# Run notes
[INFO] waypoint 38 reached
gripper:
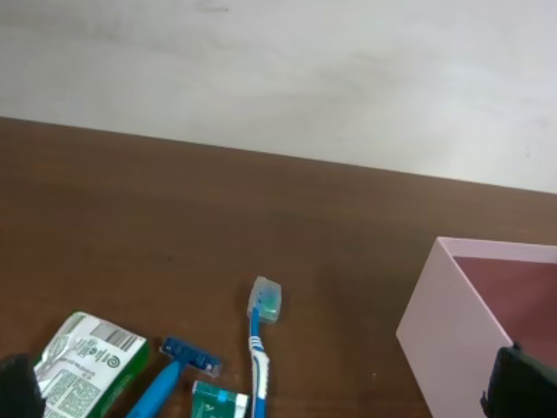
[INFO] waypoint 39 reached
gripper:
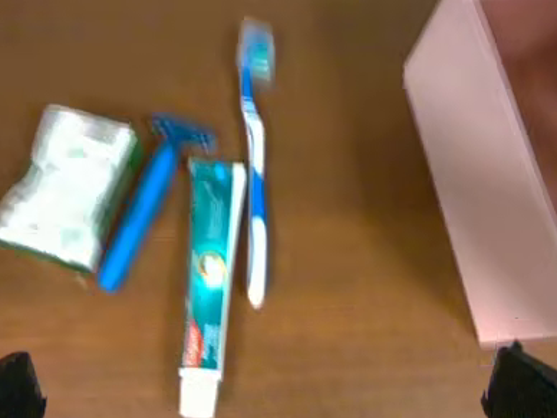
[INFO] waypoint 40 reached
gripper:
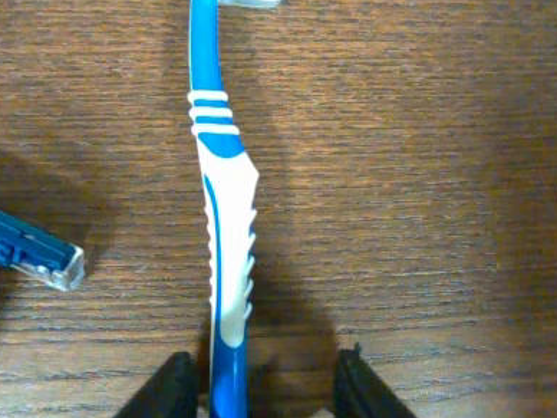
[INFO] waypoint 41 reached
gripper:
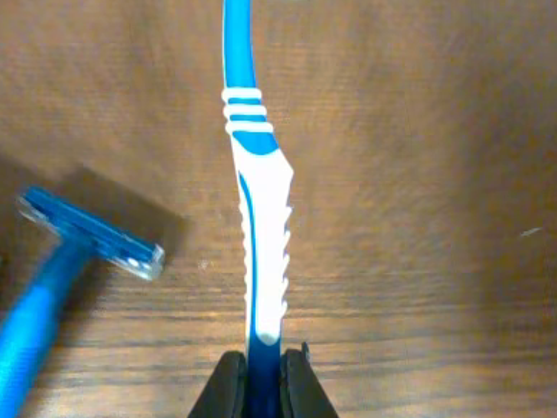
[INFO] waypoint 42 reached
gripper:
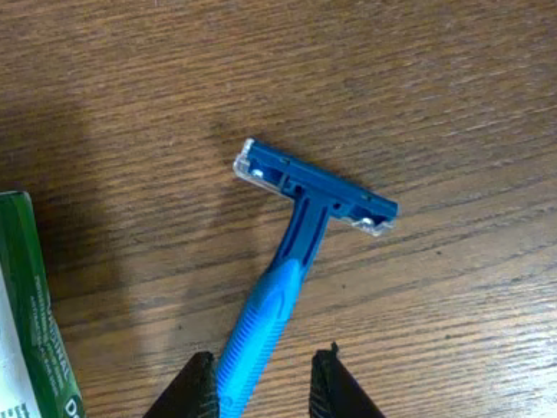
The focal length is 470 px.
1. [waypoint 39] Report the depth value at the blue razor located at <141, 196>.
27.2 cm.
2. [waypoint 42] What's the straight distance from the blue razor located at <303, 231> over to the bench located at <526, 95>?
7.1 cm.
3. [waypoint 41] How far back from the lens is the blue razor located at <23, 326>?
11.7 cm.
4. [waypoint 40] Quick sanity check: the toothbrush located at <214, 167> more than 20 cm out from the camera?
No.
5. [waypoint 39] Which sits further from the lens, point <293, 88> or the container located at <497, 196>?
Point <293, 88>.
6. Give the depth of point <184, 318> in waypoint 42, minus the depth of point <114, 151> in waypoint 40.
2.7 cm.
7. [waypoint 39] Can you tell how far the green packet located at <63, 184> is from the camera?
25.0 cm.
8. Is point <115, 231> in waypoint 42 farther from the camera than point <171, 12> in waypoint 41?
No.
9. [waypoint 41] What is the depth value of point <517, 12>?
14.8 cm.
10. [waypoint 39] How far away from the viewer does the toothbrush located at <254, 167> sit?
28.9 cm.
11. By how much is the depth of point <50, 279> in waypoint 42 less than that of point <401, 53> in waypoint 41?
2.0 cm.
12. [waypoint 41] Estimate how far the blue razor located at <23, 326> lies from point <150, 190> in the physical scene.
5.0 cm.
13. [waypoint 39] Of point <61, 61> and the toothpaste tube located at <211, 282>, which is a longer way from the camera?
Point <61, 61>.
